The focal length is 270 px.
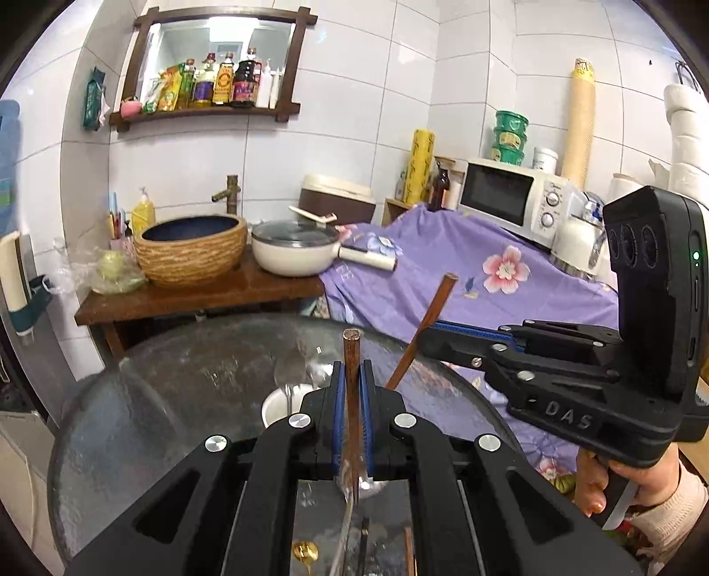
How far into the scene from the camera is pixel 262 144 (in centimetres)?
92.2

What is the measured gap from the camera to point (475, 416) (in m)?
0.416

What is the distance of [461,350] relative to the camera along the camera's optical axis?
125 millimetres

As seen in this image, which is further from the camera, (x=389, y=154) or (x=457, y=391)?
(x=389, y=154)

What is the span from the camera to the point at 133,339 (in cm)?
65.9

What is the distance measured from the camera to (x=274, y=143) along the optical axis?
3.098 feet

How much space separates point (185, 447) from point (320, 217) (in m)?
0.753

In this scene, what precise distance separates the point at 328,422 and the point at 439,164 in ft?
3.994

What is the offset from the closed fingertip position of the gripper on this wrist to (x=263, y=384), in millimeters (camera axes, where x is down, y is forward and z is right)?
(114, 303, -155)

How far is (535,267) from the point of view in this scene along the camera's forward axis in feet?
2.222

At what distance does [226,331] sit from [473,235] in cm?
83.9

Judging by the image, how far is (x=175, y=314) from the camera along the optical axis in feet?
2.200

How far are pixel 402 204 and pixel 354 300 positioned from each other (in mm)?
628

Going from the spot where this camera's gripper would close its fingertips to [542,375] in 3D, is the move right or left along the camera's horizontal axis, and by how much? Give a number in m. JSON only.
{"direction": "right", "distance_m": 0.075}

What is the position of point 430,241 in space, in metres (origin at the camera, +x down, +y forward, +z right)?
(-0.216, 1.000, 0.294)

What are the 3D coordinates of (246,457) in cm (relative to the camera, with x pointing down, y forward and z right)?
(4.6, 6.4, -3.1)

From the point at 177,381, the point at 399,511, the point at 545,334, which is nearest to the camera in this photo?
the point at 545,334

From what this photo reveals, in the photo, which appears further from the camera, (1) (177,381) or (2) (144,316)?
(2) (144,316)

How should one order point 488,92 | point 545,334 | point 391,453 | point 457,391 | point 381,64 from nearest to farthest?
point 391,453
point 545,334
point 457,391
point 488,92
point 381,64

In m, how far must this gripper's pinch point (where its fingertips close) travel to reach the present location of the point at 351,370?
0.011

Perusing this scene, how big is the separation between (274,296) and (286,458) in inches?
28.41

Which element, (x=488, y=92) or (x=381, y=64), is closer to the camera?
(x=488, y=92)

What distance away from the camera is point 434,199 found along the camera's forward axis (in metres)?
1.052

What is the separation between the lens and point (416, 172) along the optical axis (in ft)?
3.624

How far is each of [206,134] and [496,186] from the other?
44.27 inches

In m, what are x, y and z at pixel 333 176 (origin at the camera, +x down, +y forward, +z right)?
(-0.546, 1.131, -0.093)

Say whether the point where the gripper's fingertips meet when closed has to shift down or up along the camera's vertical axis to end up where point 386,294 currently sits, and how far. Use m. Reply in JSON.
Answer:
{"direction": "up", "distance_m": 0.046}
